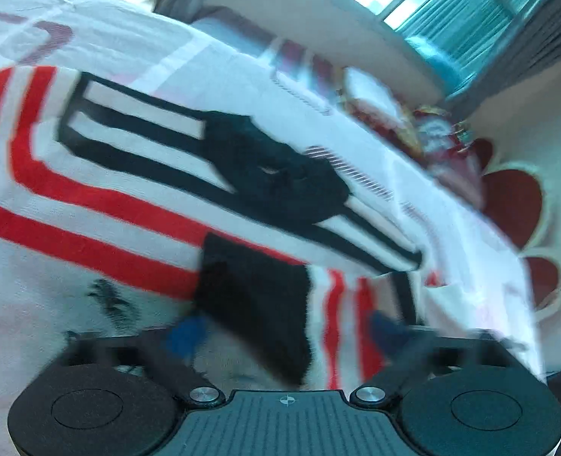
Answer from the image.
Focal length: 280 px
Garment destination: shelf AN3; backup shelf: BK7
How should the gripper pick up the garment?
Pinch a fold of fabric and lift gently.
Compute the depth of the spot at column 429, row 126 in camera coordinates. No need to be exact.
1426 millimeters
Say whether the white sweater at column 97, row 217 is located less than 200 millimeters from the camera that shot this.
yes
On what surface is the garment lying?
The garment is lying on a pale, patterned sheet.
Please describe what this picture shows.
A white garment with black and red stripes is laid out in front of a black gripper, with blurred, colourful items in the background.
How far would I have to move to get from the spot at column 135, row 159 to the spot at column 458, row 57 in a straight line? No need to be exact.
3621 millimeters
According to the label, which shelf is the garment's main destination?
The garment's main destination is shelf AN3.
